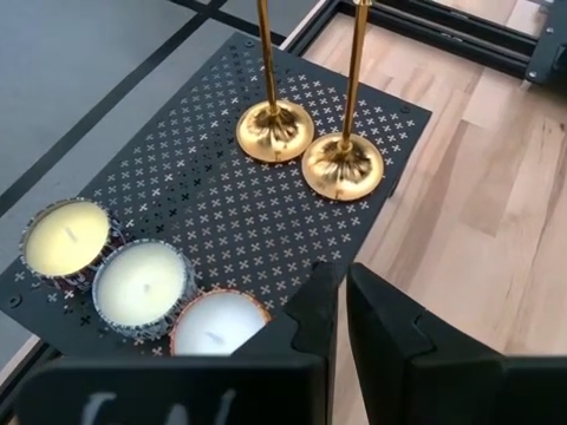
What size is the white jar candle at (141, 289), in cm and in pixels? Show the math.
Real size ≈ 5.8 cm
Opposite edges: (112, 328), (173, 248)
Size in pixels = √((173 − 112)² + (328 − 248)²) = 101 px
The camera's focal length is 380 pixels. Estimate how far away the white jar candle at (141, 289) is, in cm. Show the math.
Distance = focal length × real size / size in pixels = 380 × 5.8 / 101 = 21.8 cm
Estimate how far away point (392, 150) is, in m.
0.332
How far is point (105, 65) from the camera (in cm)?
169.4
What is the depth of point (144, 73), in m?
1.674
